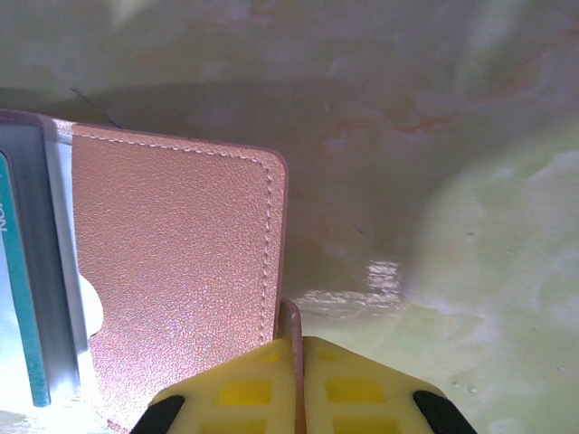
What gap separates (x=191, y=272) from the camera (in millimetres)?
91

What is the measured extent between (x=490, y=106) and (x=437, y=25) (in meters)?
0.025

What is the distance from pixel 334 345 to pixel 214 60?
3.16 inches

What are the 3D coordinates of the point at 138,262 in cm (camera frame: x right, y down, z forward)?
(-4.2, 1.2, 9.5)

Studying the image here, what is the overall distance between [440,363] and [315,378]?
7.0cm

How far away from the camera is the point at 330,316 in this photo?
11.7 centimetres

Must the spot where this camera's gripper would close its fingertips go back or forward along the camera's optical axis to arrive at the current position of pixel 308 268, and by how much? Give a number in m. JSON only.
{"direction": "forward", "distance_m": 0.019}

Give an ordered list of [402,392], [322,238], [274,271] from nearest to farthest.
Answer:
[402,392] < [274,271] < [322,238]

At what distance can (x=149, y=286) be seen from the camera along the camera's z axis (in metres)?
0.096

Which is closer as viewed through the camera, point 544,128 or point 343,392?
point 343,392

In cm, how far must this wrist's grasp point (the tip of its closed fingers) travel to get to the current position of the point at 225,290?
2.6

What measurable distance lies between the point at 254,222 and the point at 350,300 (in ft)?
0.157

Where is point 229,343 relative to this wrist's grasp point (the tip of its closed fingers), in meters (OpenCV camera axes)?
(-0.019, -0.003, 0.001)

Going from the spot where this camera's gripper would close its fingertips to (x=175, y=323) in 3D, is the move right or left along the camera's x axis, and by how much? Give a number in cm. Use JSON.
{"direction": "left", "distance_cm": 3.4}

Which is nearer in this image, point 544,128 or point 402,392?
point 402,392

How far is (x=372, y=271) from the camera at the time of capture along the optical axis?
0.363ft

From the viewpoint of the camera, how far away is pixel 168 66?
0.317 ft

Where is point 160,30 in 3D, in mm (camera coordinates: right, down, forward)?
(-35, -50, 94)

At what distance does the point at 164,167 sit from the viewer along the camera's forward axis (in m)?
0.088

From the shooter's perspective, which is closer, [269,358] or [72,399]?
[269,358]

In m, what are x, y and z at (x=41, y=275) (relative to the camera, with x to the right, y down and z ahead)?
(-0.074, 0.017, 0.103)

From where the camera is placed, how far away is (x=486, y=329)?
114 millimetres

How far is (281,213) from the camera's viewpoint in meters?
0.084

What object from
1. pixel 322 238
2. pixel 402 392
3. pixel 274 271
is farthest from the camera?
pixel 322 238

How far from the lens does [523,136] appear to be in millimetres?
95

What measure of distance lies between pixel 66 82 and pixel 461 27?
0.109 m

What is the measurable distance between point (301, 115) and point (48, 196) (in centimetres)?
7.5
